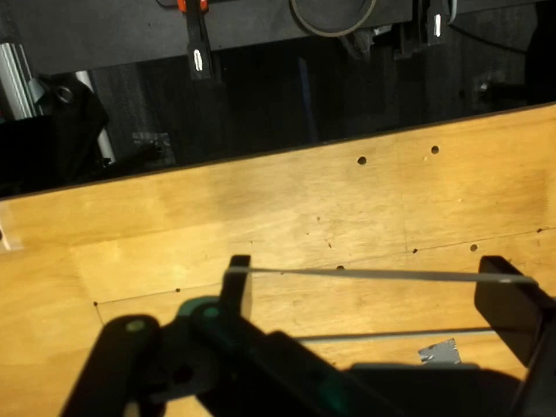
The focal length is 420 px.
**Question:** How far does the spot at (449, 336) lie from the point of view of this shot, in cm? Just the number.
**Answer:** 54.5

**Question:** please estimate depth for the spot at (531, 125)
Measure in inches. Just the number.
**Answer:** 18.7

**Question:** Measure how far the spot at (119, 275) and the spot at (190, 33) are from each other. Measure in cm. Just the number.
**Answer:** 29.5

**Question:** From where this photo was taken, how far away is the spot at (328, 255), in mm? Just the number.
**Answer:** 518

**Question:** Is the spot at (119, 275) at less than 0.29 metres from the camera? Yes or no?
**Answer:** No

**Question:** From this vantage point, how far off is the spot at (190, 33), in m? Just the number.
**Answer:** 0.415

